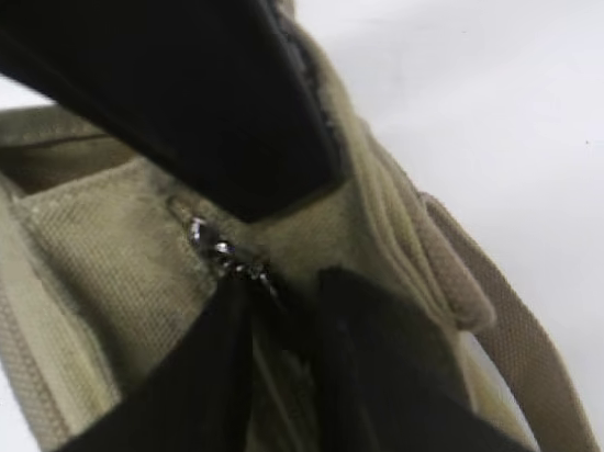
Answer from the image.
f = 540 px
* **range to pixel 100,422:** 70 mm
* **range to pixel 378,326:** 95 mm
* **range to pixel 459,157:** 290 mm
* **range to pixel 401,110:** 296 mm
* **range to pixel 573,160:** 287 mm
* **range to pixel 367,326:** 94 mm
* **pixel 583,360 depth:** 272 mm
